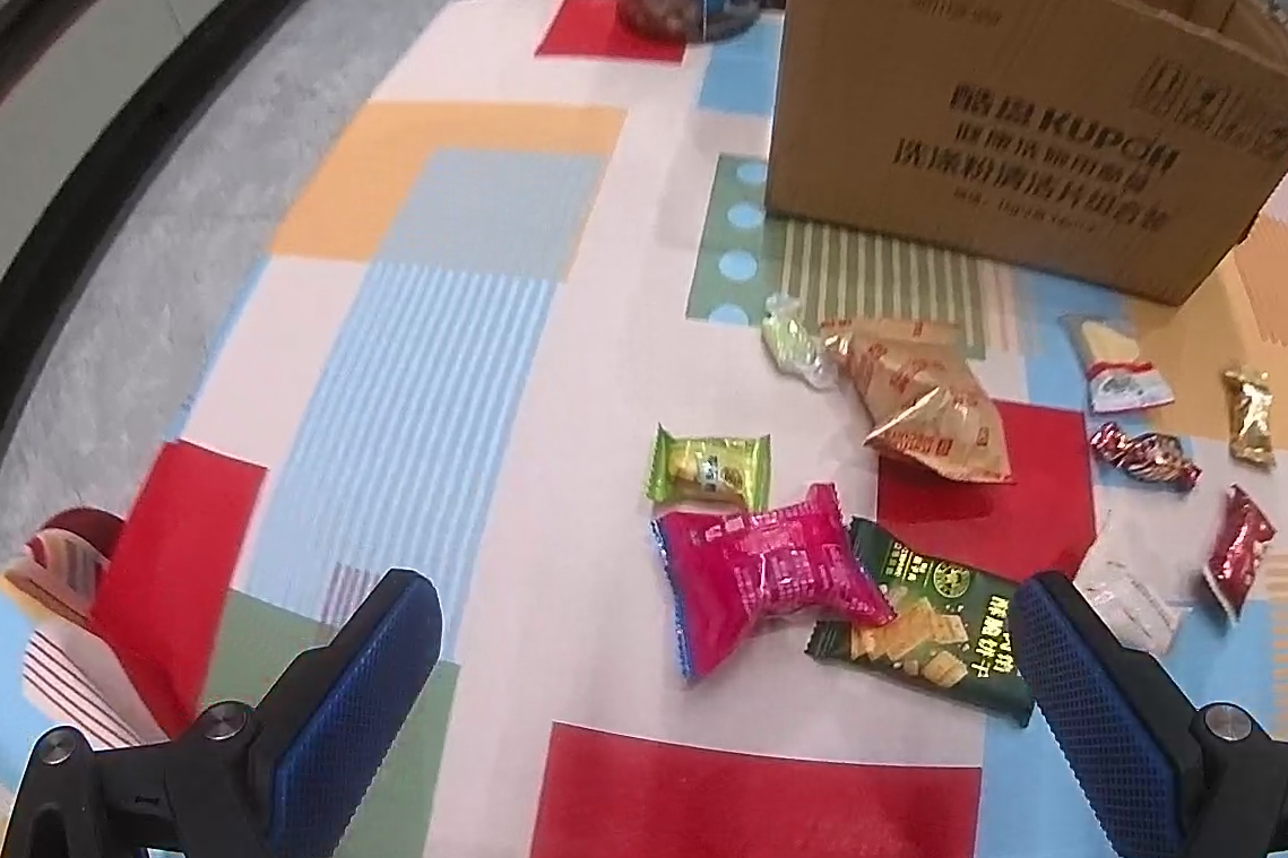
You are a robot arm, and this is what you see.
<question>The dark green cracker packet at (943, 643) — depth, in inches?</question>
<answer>8.6 inches</answer>
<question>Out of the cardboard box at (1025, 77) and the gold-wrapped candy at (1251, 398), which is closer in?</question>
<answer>the cardboard box</answer>
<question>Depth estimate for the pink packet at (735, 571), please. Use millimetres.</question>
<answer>213 millimetres</answer>
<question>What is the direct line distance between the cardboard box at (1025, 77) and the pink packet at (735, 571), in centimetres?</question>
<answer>20.7 centimetres</answer>
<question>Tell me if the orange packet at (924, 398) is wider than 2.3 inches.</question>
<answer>no</answer>
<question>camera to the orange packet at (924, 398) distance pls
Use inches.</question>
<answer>9.2 inches</answer>
